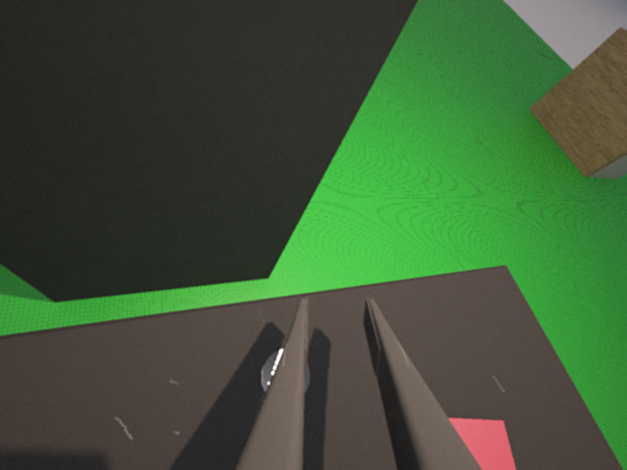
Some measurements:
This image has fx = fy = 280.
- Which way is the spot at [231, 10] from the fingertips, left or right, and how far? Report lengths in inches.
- 3.2 inches to the left
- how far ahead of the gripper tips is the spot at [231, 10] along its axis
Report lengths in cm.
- 22.7 centimeters
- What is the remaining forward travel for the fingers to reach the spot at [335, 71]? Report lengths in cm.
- 28.9 centimeters
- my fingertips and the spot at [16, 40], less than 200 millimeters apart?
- nope
